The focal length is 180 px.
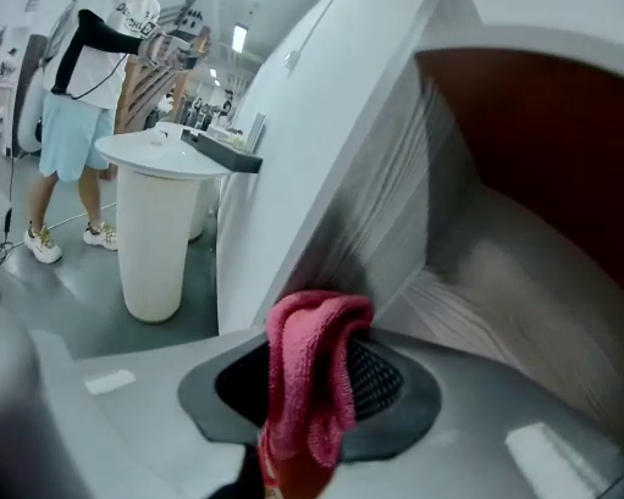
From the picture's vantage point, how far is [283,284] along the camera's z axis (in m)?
0.091

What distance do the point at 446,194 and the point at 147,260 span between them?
0.795 meters

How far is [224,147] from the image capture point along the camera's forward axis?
0.575 meters

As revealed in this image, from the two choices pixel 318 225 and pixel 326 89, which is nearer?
pixel 318 225

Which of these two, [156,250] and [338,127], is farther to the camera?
[156,250]

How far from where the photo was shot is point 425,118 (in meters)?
0.061

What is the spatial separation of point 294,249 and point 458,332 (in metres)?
0.150

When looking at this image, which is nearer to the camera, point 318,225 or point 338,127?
point 318,225

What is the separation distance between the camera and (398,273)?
0.138 meters

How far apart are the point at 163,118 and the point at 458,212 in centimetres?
361.5

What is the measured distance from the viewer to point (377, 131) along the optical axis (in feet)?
0.193

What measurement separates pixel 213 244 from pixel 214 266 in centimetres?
25.4

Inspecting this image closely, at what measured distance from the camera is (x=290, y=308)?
94 mm

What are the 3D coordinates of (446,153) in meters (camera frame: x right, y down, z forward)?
(0.073, -0.050, 0.078)

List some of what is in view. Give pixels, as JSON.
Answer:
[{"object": "cloth", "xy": [315, 372]}]

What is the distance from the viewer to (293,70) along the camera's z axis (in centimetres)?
66.3

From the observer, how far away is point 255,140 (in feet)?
2.696

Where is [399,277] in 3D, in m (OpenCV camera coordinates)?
(0.072, 0.024, 0.144)
